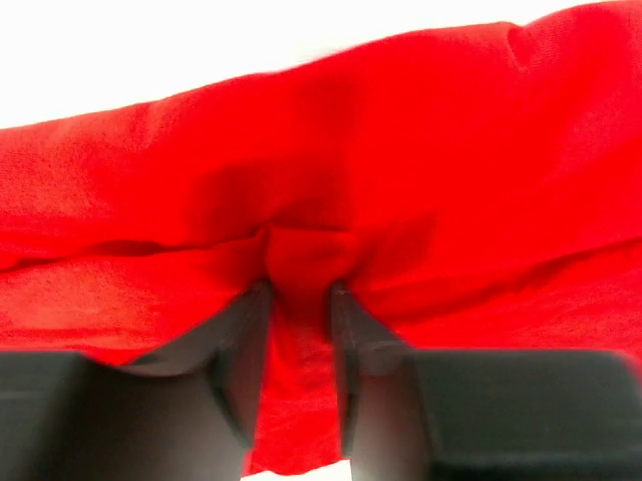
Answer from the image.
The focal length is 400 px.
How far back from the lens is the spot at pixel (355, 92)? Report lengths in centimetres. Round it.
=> 11
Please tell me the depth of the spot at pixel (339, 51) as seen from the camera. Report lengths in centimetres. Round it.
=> 12
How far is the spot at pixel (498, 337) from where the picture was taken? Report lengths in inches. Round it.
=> 6
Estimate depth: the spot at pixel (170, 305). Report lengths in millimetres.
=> 141
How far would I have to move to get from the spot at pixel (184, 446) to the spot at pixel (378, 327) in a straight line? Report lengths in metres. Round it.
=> 0.05
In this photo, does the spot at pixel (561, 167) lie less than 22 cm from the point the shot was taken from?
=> Yes
